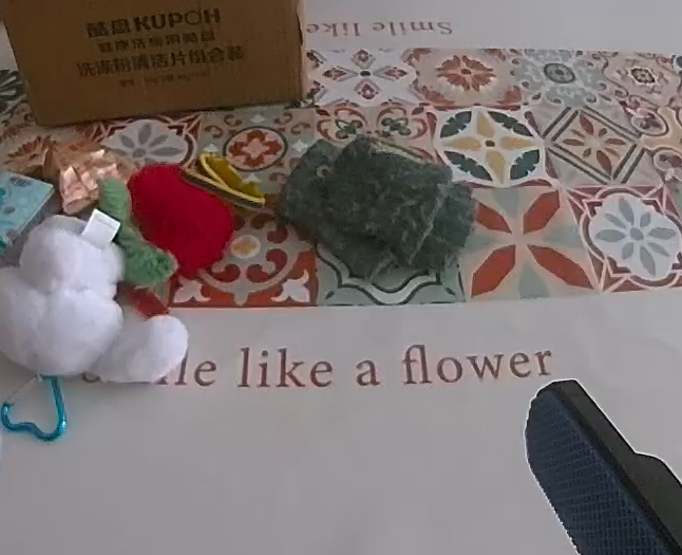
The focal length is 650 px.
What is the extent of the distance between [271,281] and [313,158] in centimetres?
9.2

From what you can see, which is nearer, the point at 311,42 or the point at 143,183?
the point at 143,183

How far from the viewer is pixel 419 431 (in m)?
0.347

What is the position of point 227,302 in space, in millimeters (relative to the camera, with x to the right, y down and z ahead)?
(-70, 16, 400)

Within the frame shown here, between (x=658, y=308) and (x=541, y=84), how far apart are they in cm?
24.8

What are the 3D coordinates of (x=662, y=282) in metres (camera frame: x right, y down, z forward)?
(0.220, 0.009, 0.407)

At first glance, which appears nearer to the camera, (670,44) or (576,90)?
(576,90)

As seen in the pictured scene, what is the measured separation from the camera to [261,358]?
376 mm

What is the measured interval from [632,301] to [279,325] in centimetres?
22.9

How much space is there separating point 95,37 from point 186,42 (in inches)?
2.81

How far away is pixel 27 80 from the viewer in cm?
46.3

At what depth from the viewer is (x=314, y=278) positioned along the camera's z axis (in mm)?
413

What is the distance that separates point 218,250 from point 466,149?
0.693ft

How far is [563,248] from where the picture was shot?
1.402ft

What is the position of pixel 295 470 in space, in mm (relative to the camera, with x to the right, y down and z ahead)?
(-22, 102, 332)

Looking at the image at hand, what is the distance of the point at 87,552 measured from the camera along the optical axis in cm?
29.8

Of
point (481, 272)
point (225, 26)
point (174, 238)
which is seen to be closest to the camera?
point (174, 238)

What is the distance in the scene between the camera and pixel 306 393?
0.361m

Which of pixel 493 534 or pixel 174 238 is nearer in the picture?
pixel 493 534

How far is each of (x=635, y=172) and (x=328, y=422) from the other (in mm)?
312

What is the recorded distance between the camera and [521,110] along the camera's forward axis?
0.525 meters

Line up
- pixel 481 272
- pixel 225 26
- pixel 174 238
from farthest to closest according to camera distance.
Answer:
pixel 225 26, pixel 481 272, pixel 174 238

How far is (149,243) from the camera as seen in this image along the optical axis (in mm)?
374
